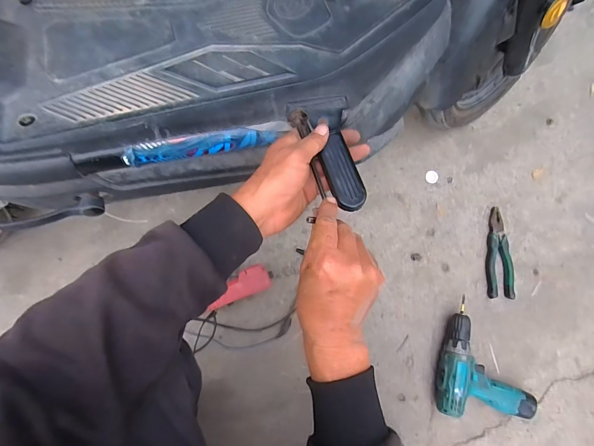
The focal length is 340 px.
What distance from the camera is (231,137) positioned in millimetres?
401

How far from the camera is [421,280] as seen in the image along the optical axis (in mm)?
685

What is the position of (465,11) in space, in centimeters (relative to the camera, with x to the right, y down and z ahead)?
(23.3, -29.1, 45.1)

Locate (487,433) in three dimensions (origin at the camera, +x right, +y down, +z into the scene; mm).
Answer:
(375, 414, 641)

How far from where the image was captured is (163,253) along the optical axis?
11.42 inches

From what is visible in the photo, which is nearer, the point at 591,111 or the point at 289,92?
the point at 289,92

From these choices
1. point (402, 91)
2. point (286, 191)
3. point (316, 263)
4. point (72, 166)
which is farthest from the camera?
point (402, 91)

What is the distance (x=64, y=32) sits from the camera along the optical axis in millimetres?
399

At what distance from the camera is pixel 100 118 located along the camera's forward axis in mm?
349

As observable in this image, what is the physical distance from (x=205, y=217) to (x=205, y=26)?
0.800 feet

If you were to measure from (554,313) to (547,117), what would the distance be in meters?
0.437

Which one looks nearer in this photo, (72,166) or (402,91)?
(72,166)

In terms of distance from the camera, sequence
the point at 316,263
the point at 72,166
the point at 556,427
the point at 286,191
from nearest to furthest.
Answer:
the point at 316,263
the point at 286,191
the point at 72,166
the point at 556,427

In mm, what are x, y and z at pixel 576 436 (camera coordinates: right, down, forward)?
(562, 429, 646)

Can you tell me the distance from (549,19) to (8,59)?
2.138 ft

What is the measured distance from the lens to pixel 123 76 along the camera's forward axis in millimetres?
374

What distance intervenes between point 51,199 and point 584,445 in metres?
1.015

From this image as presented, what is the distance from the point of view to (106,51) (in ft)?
1.277

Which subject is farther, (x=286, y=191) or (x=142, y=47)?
(x=142, y=47)

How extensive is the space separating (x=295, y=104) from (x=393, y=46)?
12.7 cm

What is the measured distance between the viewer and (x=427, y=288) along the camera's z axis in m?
0.682

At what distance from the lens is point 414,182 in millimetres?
719

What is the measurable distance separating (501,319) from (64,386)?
0.736m
